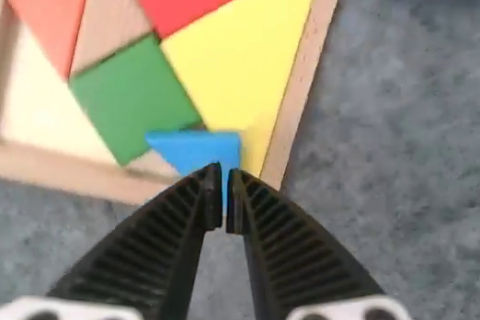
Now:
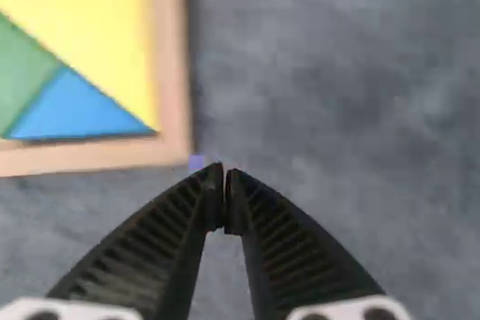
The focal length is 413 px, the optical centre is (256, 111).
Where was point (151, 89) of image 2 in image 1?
[261, 155]
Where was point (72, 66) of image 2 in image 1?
[206, 120]
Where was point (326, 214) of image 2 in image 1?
hidden
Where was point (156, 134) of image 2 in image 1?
hidden
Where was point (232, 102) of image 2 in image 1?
[314, 181]
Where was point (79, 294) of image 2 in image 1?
on the gripper
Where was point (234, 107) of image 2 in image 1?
[314, 185]
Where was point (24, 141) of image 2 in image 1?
[134, 169]
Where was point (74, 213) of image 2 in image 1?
hidden
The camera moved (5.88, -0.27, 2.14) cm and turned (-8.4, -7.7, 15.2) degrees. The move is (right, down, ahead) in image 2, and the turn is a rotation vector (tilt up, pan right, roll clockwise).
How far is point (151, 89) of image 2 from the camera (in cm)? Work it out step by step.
In image 1: (261, 155)
Lens distortion: small
With the camera's turn undone = (261, 155) rotated by (8.4, 7.7, -15.2) degrees = (320, 85)
Disparity in x = 320 − 151 = 169 px
Pixels from centre = 320 − 256 = 64 px
Depth = (focal length × move right − pixels from centre × move ahead) ÷ disparity = (413 × 5.88 − 64 × 2.14) ÷ 169 = (2428.44 − 136.96) ÷ 169 = 2291.48 ÷ 169 = 13.6 cm
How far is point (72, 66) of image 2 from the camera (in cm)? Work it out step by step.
In image 1: (206, 120)
Lens distortion: small
With the camera's turn undone = (206, 120) rotated by (8.4, 7.7, -15.2) degrees = (257, 65)
Disparity in x = 257 − 72 = 185 px
Pixels from centre = 257 − 256 = 1 px
Depth = (focal length × move right − pixels from centre × move ahead) ÷ disparity = (413 × 5.88 − 1 × 2.14) ÷ 185 = (2428.44 − 2.14) ÷ 185 = 2426.3 ÷ 185 = 13.1 cm
